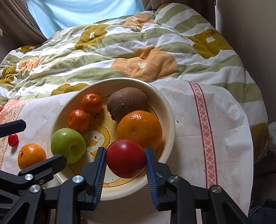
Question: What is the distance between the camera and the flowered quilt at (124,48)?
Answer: about 26.0 inches

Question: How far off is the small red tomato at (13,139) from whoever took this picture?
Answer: about 9.6 inches

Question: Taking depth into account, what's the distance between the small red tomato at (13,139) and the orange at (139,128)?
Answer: about 12.3 inches

